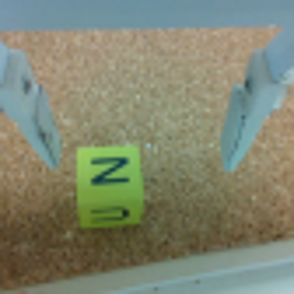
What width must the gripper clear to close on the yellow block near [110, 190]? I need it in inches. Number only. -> 1.3
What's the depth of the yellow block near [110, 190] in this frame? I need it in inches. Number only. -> 7.7
